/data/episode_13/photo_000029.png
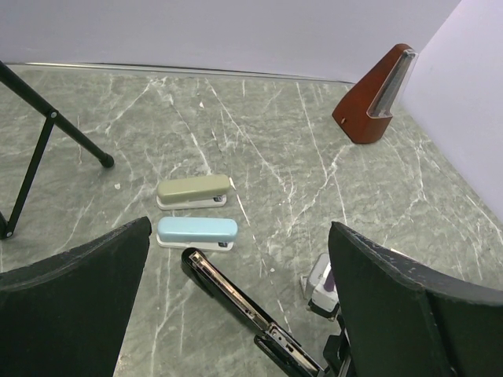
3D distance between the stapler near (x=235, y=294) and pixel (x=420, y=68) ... 84 cm.
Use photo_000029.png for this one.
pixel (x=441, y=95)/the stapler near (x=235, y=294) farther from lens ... Pixel (x=441, y=95).
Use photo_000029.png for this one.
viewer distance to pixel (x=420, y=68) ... 86 cm.
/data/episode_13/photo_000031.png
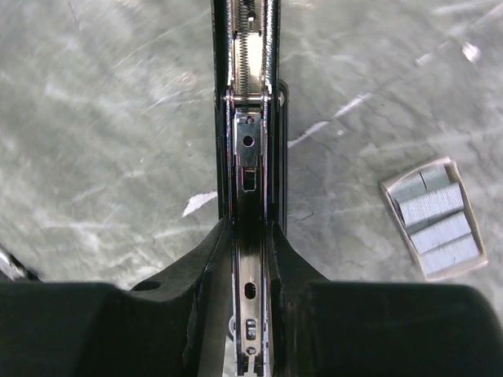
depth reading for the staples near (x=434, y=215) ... 15 cm.
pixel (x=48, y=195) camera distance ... 17 cm.
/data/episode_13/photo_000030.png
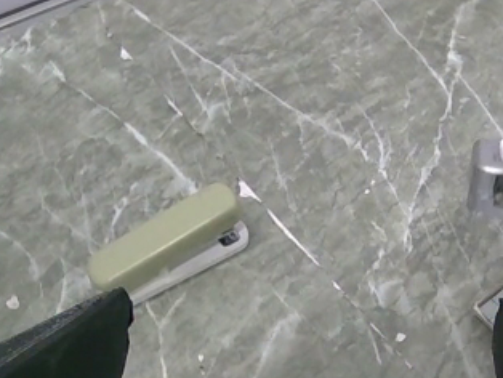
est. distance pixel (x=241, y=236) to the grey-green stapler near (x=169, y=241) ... 6 cm.
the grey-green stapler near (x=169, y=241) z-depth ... 40 cm.
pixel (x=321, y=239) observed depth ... 44 cm.
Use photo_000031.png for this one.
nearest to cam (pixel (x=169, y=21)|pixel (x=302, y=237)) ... Pixel (x=169, y=21).
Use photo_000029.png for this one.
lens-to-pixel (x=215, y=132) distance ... 58 cm.
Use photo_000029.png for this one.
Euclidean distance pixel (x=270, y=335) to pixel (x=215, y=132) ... 37 cm.
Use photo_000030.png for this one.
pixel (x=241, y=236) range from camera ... 44 cm.
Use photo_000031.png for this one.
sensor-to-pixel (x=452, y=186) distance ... 14 cm.
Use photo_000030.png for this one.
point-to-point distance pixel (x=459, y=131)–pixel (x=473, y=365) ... 20 cm.
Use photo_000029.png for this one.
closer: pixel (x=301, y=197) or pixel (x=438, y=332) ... Pixel (x=438, y=332).
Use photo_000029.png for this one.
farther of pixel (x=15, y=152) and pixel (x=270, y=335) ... Pixel (x=15, y=152).
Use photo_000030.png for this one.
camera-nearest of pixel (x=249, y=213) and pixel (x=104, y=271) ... Pixel (x=104, y=271).
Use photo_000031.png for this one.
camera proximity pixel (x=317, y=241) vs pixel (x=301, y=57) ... Pixel (x=301, y=57).
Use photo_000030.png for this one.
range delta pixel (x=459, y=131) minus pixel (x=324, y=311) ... 9 cm.
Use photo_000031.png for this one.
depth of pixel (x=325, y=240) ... 17 cm.
